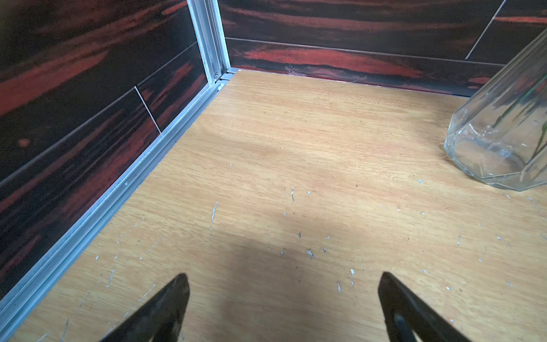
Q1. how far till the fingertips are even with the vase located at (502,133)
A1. 11.6 cm.

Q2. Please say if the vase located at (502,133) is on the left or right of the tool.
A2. Right.

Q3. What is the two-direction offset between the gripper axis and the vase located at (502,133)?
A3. Right 21.3 cm, up 3.8 cm.

